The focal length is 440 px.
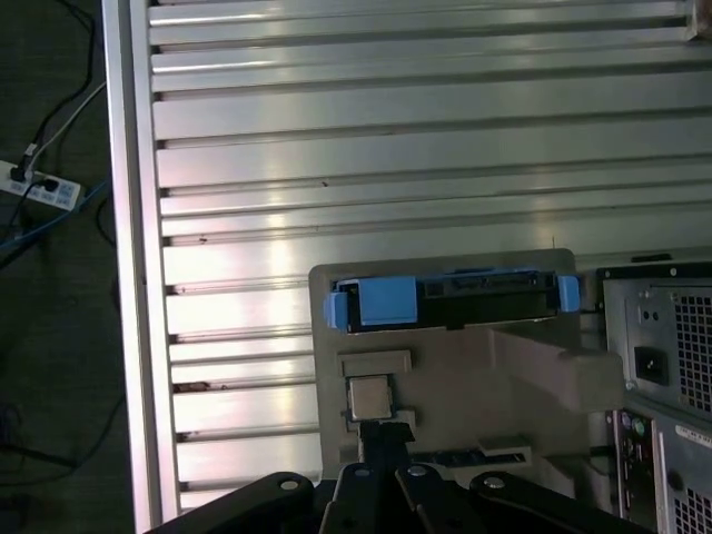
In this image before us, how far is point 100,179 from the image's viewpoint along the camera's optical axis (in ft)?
3.90

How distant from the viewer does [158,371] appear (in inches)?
13.97

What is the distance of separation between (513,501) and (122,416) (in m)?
1.30

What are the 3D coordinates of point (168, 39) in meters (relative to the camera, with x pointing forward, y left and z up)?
(0.361, 0.154, 0.194)

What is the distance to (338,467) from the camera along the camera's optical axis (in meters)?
0.34

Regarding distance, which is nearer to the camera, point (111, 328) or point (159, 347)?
point (159, 347)

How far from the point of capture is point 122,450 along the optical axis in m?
1.18

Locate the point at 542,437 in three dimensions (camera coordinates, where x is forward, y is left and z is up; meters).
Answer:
(0.355, -0.153, -0.133)

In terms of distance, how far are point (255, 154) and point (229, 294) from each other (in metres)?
0.12

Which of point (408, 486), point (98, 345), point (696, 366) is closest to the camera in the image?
point (408, 486)

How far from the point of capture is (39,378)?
117.0 cm

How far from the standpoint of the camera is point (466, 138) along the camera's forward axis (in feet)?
1.20

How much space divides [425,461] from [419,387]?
5.6cm

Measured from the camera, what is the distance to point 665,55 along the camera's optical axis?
0.37 m

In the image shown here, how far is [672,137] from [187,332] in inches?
17.25

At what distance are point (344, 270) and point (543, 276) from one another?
17.7 cm

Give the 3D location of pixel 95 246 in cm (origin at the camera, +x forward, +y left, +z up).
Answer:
(118.0, 69.9, 7.3)

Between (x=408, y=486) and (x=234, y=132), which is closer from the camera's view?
(x=408, y=486)

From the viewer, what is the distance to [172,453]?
354mm

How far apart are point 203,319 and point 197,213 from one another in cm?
8.7

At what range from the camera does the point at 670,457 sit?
0.29 m

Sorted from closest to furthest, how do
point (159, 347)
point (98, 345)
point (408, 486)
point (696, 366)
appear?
point (408, 486)
point (696, 366)
point (159, 347)
point (98, 345)

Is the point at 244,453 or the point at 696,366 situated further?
the point at 244,453
